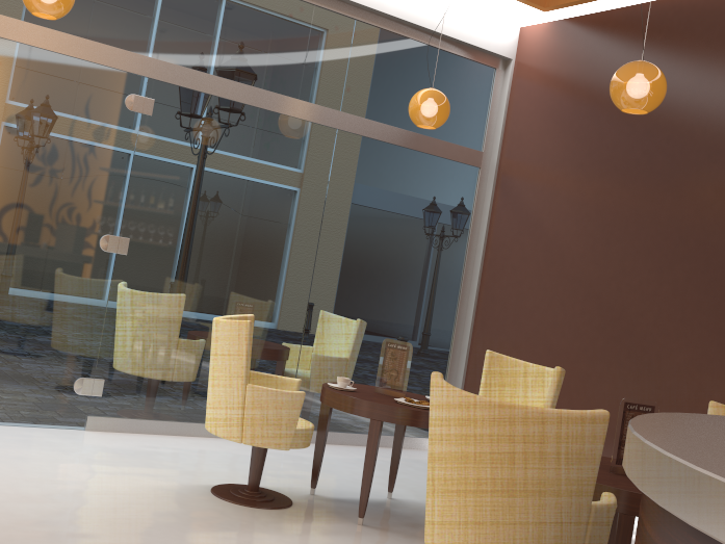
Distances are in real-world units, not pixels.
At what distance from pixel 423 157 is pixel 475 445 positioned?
15.4 feet

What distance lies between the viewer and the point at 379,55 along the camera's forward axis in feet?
24.5

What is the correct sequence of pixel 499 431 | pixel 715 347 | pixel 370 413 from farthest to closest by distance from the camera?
1. pixel 715 347
2. pixel 370 413
3. pixel 499 431

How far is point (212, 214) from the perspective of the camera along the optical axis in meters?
6.74

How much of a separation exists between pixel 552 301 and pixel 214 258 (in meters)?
2.72

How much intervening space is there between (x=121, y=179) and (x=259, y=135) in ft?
3.78

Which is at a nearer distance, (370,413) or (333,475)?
(370,413)

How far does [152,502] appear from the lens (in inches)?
191

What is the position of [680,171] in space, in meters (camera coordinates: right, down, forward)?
(2.24, -0.72, 6.67)

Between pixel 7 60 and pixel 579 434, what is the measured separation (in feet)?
14.3

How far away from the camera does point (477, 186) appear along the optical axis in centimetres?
820

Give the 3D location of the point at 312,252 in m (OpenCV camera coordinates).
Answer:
(-0.40, -0.16, 7.27)

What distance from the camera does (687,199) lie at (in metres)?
6.59

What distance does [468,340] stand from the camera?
8.18m

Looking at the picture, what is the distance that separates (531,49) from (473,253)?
1849 mm

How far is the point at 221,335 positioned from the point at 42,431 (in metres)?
1.77

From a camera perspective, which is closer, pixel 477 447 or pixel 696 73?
pixel 477 447

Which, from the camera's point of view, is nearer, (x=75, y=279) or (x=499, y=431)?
(x=499, y=431)

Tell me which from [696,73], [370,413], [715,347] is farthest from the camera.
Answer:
[696,73]

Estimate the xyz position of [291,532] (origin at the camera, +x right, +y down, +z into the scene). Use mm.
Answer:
(-367, 1333, 4805)

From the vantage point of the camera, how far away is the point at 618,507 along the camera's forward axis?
3.83 m

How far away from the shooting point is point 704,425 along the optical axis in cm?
248

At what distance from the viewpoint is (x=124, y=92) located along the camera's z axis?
20.5 ft
